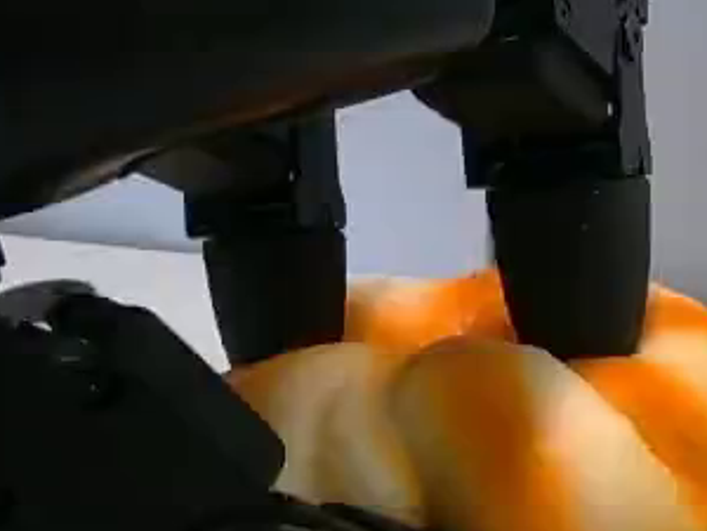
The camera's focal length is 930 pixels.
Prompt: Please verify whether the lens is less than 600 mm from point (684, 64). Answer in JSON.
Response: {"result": true}

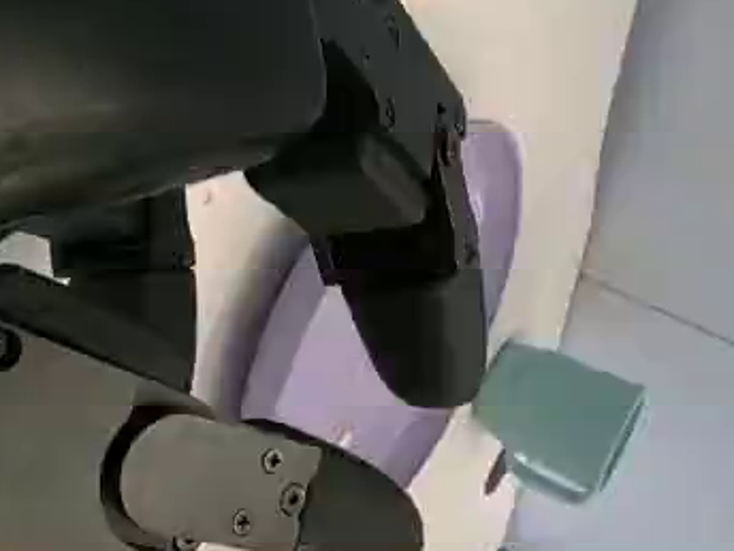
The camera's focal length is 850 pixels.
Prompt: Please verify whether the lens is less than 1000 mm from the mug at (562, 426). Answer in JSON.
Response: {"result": true}

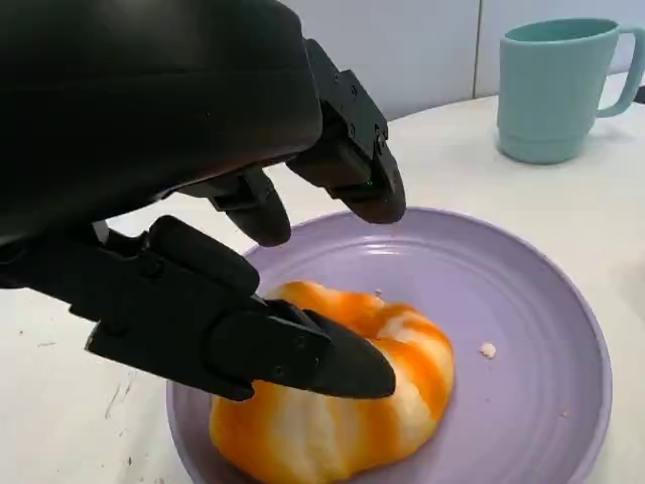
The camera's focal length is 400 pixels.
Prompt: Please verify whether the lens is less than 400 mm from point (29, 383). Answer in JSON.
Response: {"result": true}

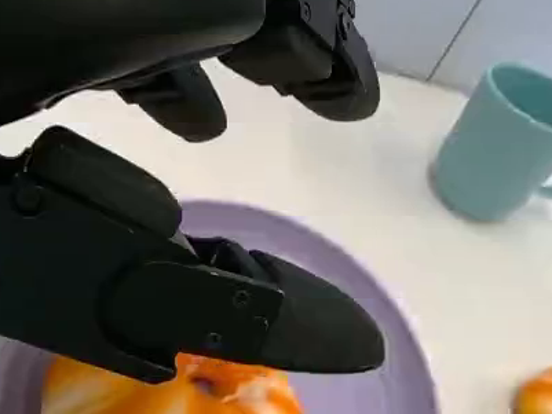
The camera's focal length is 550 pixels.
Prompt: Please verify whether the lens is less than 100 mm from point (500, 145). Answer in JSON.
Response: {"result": false}

